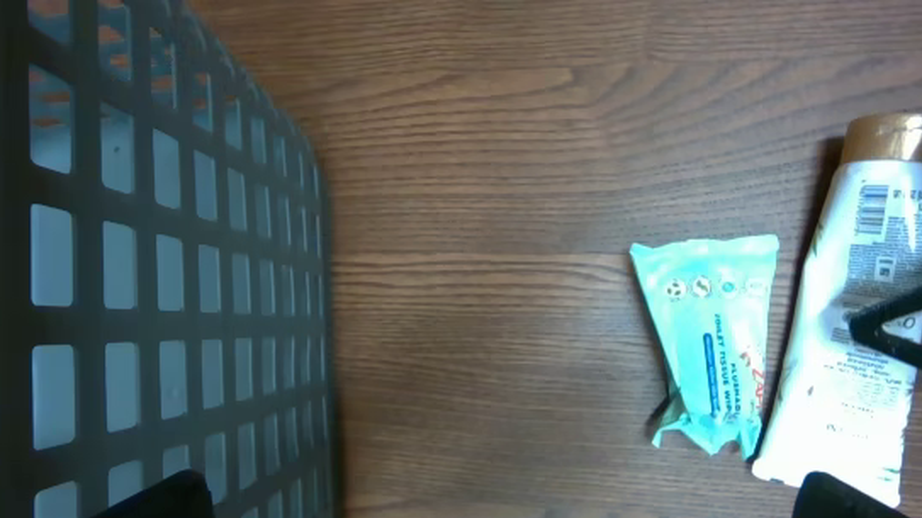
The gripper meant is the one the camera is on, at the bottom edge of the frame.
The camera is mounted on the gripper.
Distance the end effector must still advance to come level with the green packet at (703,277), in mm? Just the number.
229
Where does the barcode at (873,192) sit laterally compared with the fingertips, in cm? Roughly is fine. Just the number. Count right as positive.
20
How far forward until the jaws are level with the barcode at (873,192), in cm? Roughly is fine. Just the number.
22
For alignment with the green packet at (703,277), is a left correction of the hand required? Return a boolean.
False
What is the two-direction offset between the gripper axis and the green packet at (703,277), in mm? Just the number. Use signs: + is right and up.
124, -55
